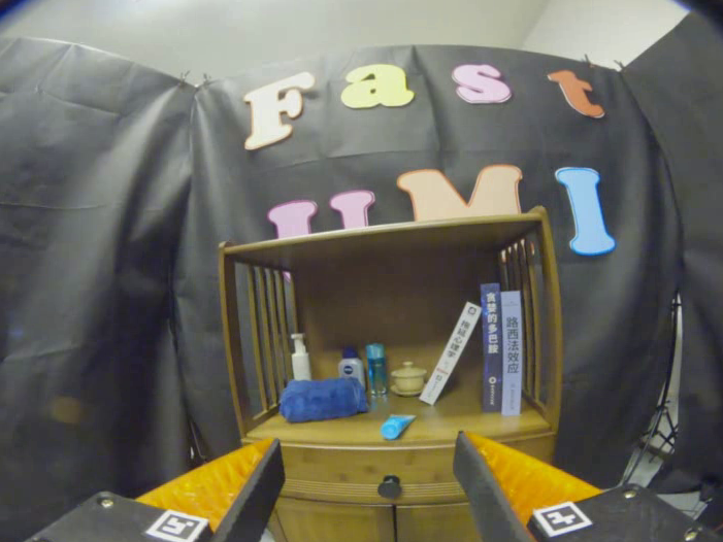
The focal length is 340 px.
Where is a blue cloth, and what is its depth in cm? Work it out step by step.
Position in the image: (331, 398)
Edges: (279, 402), (366, 397)
Size in pixels = sqrt((366 - 279)^2 + (402 - 397)^2) = 87 px
Actual size ≈ 17.3 cm
Depth = focal length * actual size / size in pixels = 340 * 17.3 / 87 = 67.6 cm
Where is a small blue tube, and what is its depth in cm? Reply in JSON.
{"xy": [399, 420], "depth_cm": 55.0}
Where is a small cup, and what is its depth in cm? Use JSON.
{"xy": [408, 377], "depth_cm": 74.3}
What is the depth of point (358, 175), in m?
0.873
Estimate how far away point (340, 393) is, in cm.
65.4
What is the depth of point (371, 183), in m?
0.867
